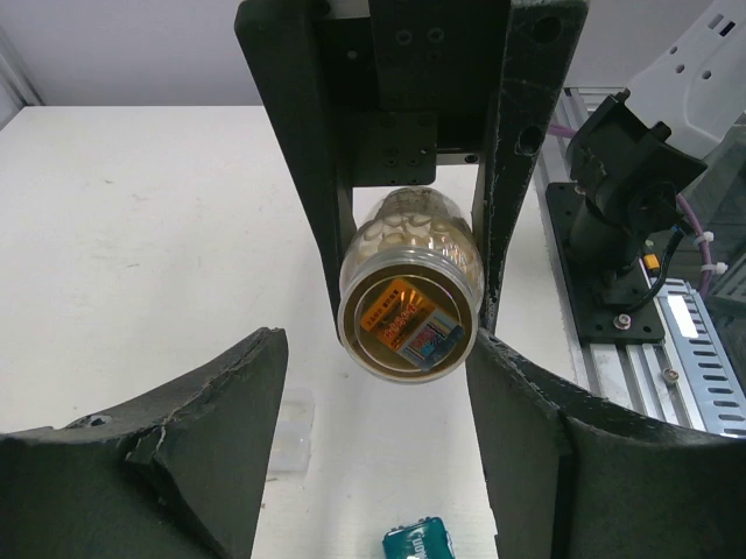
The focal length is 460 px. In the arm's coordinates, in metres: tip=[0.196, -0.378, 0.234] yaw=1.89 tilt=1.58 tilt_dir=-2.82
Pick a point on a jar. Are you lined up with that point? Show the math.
Jar: at (413, 276)
Spot straight below the gripper: (373, 339)
Gap right in the picture ≈ 0.013 m
Gap up in the picture ≈ 0.000 m
Picture right, in the arm's axes = (cos(yaw), sin(yaw)) = (cos(1.89), sin(1.89)) = (-0.314, 0.949)
Picture up, in the arm's axes = (-sin(yaw), cos(yaw)) = (-0.949, -0.314)
Move = gap right × picture right + gap up × picture up = 0.013 × (-0.314, 0.949) + 0.000 × (-0.949, -0.314) = (-0.004, 0.012) m
Goal = tip + move = (0.196, -0.378) + (-0.004, 0.012) = (0.192, -0.366) m
Length of the move = √((-0.004)² + 0.012²) = 0.013 m
Lined up (within 0.02 m)? 0.013 < 0.02, so yes
